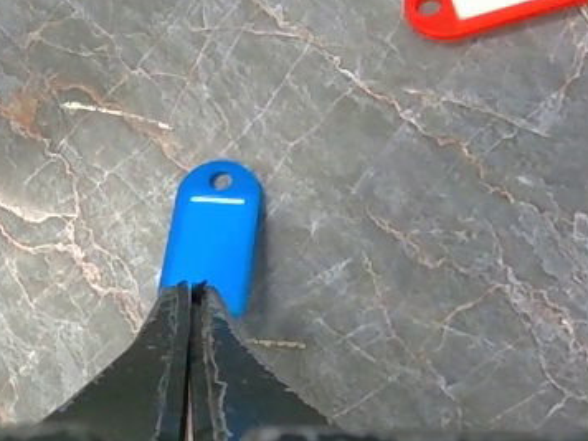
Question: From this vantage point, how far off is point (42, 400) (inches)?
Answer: Maybe 7.3 inches.

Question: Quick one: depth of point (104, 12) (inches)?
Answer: Estimated at 7.9 inches.

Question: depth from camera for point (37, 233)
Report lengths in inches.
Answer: 7.6 inches or so.

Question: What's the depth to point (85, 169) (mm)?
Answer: Depth: 195 millimetres.

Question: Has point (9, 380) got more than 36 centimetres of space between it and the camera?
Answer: nope

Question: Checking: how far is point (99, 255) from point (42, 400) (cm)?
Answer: approx 4.2 centimetres

